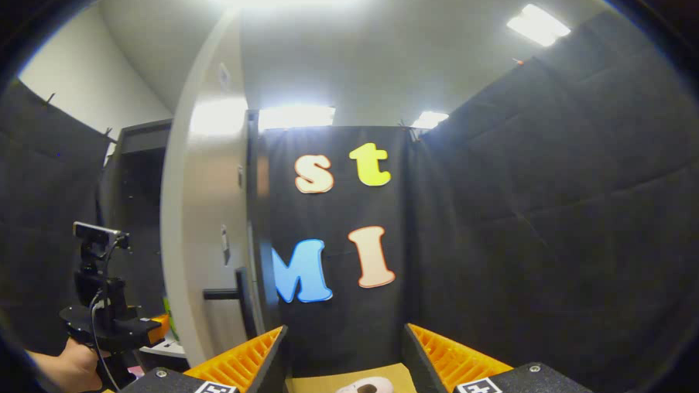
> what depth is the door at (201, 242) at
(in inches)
approx. 6.6in
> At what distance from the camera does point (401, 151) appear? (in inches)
approx. 51.5in
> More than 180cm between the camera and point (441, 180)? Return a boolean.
false
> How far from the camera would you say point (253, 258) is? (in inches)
approx. 17.3in
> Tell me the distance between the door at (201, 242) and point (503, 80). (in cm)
approx. 107.5cm
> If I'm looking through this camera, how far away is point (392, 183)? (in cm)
approx. 120.0cm
